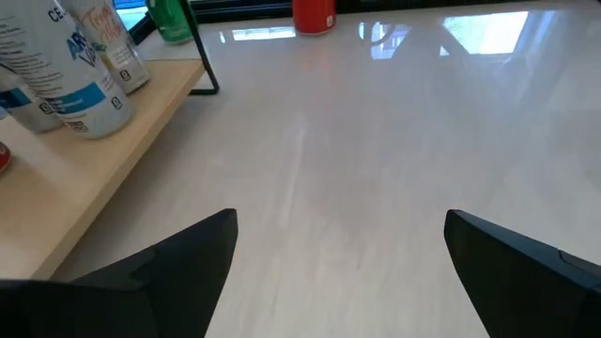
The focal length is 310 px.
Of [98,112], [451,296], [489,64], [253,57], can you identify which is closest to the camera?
[451,296]

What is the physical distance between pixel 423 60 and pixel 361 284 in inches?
11.86

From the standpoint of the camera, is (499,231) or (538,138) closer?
(499,231)

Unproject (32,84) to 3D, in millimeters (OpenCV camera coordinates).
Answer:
(-212, -68, 236)

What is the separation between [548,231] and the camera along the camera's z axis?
0.715 feet

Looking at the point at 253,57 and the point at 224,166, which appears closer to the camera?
the point at 224,166

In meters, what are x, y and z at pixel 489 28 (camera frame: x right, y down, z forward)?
(0.258, -0.198, 0.416)

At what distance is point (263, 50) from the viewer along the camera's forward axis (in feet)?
1.509

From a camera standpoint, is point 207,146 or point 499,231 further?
point 207,146

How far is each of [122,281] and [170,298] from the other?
0.012 metres

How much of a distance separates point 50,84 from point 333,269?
262mm

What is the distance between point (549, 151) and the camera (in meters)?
0.265

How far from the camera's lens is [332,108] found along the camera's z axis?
1.130ft

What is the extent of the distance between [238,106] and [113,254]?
0.680ft

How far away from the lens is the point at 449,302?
7.71 inches

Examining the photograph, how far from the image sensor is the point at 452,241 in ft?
0.323

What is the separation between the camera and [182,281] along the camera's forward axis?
7.1 centimetres

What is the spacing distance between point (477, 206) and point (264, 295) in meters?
0.178

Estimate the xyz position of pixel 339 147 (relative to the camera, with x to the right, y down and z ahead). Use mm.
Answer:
(36, -24, 302)

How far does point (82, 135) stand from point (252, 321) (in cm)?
22.6

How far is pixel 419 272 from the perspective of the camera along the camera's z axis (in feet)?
0.693

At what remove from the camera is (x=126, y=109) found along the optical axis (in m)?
0.288

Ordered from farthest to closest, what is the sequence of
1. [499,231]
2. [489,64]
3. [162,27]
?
[162,27], [489,64], [499,231]
